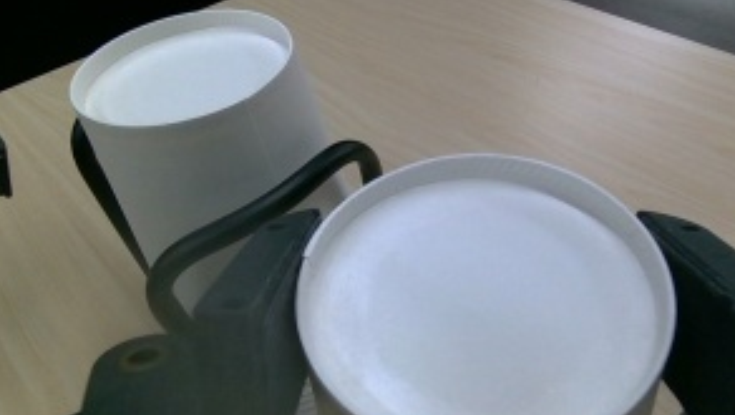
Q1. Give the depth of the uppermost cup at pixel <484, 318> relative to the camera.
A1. 7.5 centimetres or so.

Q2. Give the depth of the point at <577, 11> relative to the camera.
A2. 44.6 centimetres or so.

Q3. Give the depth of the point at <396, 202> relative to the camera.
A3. 9.2 centimetres or so.

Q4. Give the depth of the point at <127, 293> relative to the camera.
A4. 29.2 centimetres or so.

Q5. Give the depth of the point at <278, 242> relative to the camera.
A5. 8.9 centimetres or so.

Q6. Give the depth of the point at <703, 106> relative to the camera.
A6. 33.8 centimetres or so.

